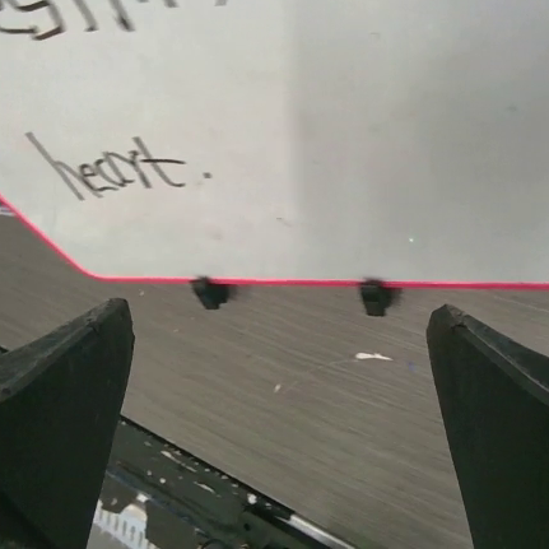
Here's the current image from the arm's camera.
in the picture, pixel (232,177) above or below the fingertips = above
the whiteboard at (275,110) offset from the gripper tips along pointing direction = 0.145 metres
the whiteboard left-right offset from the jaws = 0.004 metres left
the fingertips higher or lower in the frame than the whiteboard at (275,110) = lower
